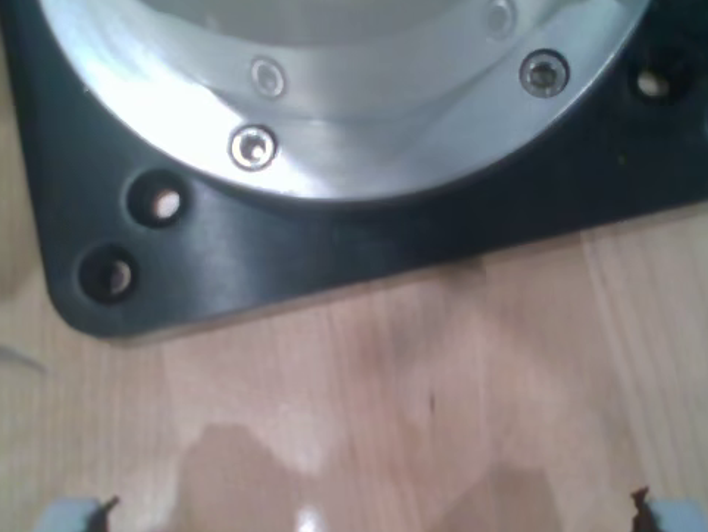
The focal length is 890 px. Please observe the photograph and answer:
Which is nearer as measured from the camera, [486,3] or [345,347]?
[486,3]

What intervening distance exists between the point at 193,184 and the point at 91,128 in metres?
0.023

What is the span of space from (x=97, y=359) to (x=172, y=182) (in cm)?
3.7

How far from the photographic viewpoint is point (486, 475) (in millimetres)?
165

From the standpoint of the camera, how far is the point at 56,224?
17.7 cm

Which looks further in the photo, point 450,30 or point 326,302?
point 326,302

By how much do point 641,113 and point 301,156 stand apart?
0.205 feet

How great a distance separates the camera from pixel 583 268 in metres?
0.166

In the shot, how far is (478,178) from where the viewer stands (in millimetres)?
161

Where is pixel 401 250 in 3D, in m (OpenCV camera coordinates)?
(0.009, -0.003, 0.167)

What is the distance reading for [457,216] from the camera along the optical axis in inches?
6.54

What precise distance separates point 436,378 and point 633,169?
5.3 centimetres

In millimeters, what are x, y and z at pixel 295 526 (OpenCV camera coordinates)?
(-11, 49, 168)

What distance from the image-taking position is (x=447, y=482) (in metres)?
0.165

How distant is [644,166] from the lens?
162 mm

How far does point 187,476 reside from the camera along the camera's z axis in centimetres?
17.2

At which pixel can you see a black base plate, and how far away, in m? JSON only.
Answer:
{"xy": [363, 232], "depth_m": 0.168}
